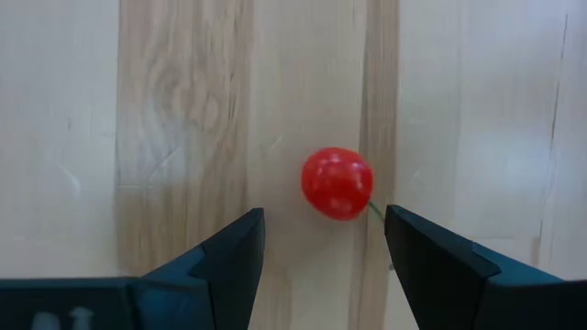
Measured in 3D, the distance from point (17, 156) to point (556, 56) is 0.219 metres.
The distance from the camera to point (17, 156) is 0.102 metres.
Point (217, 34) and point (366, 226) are 0.094 metres apart.
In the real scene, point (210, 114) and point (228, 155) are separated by 0.017 metres, point to point.
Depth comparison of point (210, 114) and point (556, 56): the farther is point (556, 56).
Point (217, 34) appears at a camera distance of 0.110 metres.
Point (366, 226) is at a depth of 0.121 metres.
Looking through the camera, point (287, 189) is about 0.116 metres away.
